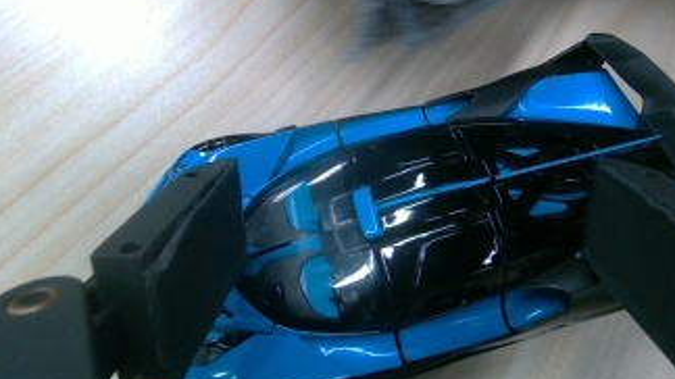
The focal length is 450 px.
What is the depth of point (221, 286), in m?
0.080
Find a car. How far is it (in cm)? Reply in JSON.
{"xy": [415, 205], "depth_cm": 9.8}
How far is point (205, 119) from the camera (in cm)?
14.7
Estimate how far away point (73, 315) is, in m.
0.055
